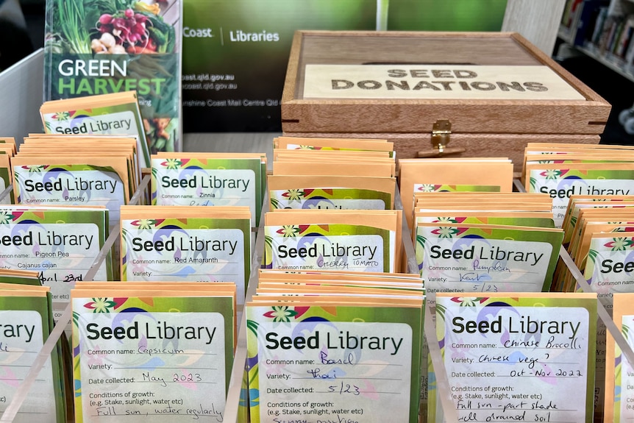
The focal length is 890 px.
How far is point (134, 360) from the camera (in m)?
0.557
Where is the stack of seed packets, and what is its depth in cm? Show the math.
Position in the image: (485, 241)
Endpoints: (416, 238), (560, 244)
Size in pixels = √((560 − 416)² + (244 − 238)²) = 144 px
Physical size ≈ 9.8 cm
Depth = focal length × physical size / size in pixels = 890 × 9.8 / 144 = 60.6 cm
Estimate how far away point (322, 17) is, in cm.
90.7
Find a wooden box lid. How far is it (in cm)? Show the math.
Position in the image: (432, 86)
Endpoints: (286, 77), (610, 106)
Size in pixels = √((610 − 286)² + (106 − 77)²) = 325 px
Physical size ≈ 28.5 cm
Depth = focal length × physical size / size in pixels = 890 × 28.5 / 325 = 78.0 cm
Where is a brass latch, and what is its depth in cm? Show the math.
Position in the image: (440, 141)
Endpoints: (435, 157), (448, 121)
Size in pixels = √((448 − 435)² + (157 − 121)²) = 38 px
Physical size ≈ 3.3 cm
Depth = focal length × physical size / size in pixels = 890 × 3.3 / 38 = 77.3 cm
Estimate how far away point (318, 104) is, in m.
0.736
